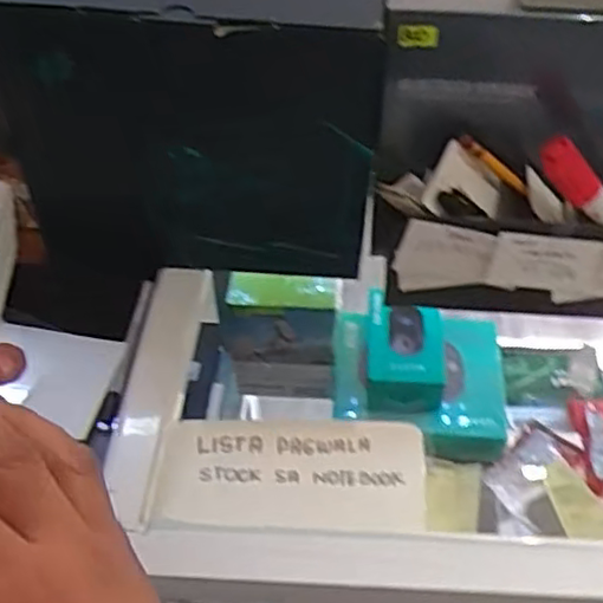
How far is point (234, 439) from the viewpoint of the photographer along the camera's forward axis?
20.34 inches

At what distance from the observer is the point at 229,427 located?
1.722 feet

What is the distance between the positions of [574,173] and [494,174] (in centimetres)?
6.3

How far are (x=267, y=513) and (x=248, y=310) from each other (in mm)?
302

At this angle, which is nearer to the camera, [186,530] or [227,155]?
[186,530]

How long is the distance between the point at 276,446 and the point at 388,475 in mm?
76

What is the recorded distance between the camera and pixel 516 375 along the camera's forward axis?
33.12 inches

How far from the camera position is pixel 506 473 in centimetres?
74.4

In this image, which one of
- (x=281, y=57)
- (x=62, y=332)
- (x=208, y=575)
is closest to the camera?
(x=208, y=575)

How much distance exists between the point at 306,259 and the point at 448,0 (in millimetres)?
205

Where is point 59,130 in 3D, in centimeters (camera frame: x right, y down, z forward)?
(-16.3, -11.5, 54.7)

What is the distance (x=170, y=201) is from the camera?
1.856 ft

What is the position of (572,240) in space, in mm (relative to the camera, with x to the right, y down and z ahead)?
(180, -40, 513)

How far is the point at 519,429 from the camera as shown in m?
0.797

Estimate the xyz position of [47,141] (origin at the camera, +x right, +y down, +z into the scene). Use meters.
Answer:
(-0.175, -0.110, 0.560)

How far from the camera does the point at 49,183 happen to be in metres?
0.583

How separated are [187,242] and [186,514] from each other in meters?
0.206

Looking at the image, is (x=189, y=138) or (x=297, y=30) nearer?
(x=297, y=30)

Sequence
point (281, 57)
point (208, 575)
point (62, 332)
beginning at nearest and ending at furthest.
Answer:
point (208, 575) < point (281, 57) < point (62, 332)

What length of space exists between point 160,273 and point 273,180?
12.7cm

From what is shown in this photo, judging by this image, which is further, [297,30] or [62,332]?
[62,332]

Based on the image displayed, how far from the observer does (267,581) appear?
0.436 metres

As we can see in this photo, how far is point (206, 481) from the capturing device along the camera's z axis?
1.639ft
